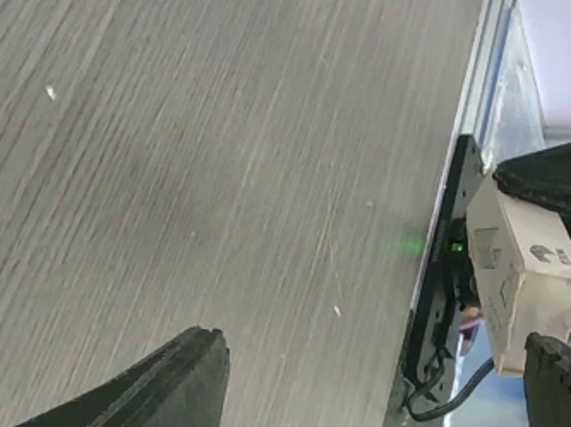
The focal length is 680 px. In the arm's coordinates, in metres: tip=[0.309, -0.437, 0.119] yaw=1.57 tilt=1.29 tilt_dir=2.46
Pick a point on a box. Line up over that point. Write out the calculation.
Box: pixel (532, 278)
Spot straight below the gripper: (51, 316)
Offset right in the picture ≈ 0.012 m
Offset up in the picture ≈ 0.014 m
Picture right, in the arm's axes = (cos(yaw), sin(yaw)) = (cos(1.57), sin(1.57)) = (0.001, 1.000)
Picture up, in the arm's axes = (-sin(yaw), cos(yaw)) = (-1.000, 0.001)
Move = offset right · picture right + offset up · picture up = 0.012 · (0.001, 1.000) + 0.014 · (-1.000, 0.001) = (-0.014, 0.012) m
Goal = tip + move = (0.309, -0.437) + (-0.014, 0.012) = (0.295, -0.425) m
Distance to move = √((-0.014)² + 0.012²) = 0.018 m
Lined up before the move (within 0.02 m)? 0.018 < 0.02, so yes
